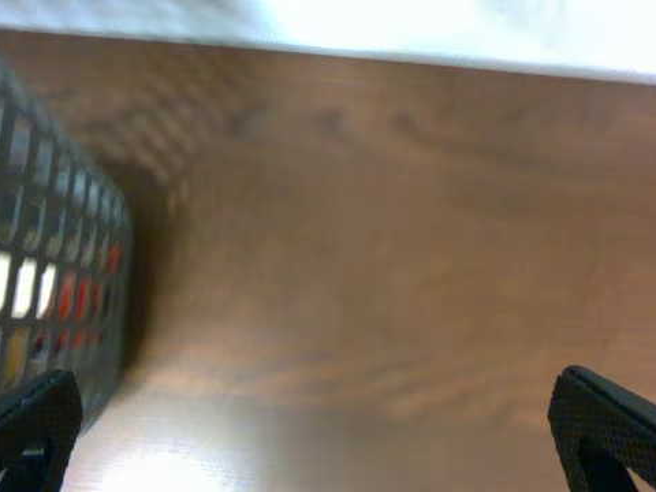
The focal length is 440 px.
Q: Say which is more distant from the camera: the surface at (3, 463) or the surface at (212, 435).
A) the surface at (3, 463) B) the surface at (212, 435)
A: B
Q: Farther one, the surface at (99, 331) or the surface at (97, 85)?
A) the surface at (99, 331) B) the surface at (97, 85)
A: B
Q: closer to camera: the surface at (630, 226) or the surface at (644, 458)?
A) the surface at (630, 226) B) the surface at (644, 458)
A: B
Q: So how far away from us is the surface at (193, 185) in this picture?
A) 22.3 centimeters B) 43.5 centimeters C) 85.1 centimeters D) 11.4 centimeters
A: B
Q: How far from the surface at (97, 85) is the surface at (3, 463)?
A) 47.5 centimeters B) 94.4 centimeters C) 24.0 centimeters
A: A
